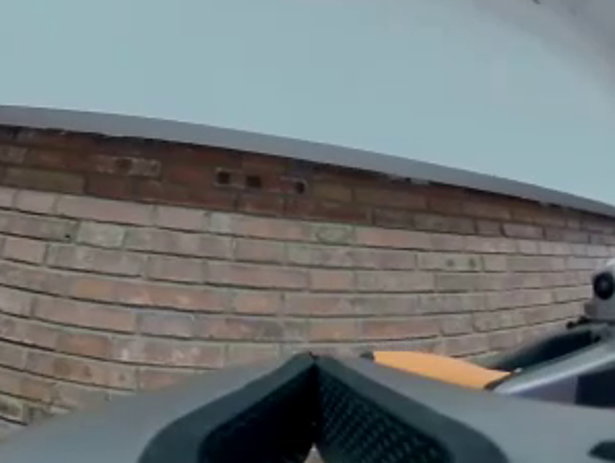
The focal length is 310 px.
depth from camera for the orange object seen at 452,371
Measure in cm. Approx. 13.4 centimeters
